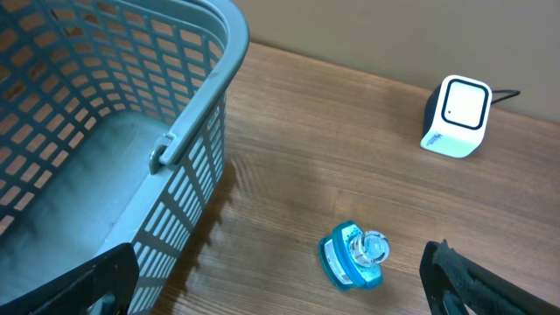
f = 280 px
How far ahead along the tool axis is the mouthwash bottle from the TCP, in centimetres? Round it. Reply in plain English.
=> About 15 centimeters along the axis.
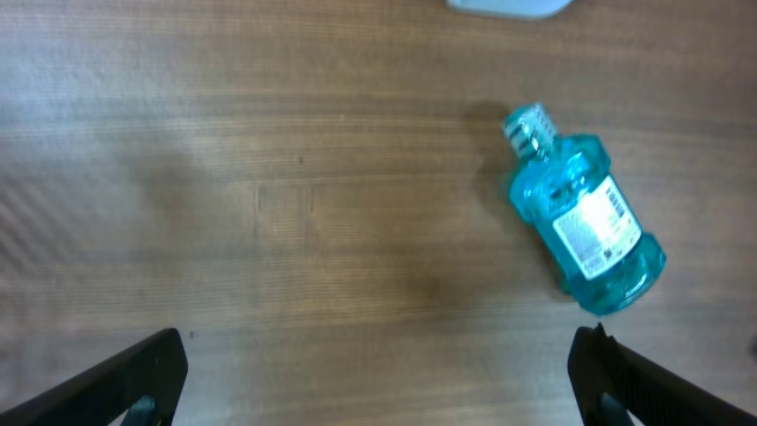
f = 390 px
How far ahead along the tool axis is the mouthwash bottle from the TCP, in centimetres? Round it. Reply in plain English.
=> About 18 centimeters along the axis.
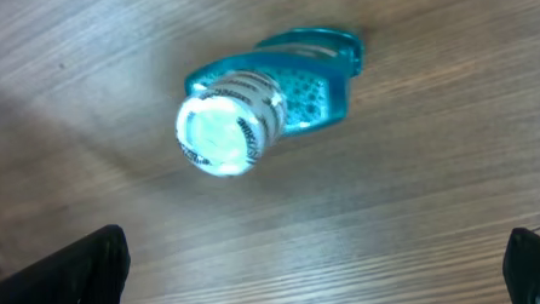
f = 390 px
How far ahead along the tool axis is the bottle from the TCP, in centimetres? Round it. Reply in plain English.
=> About 8 centimeters along the axis.
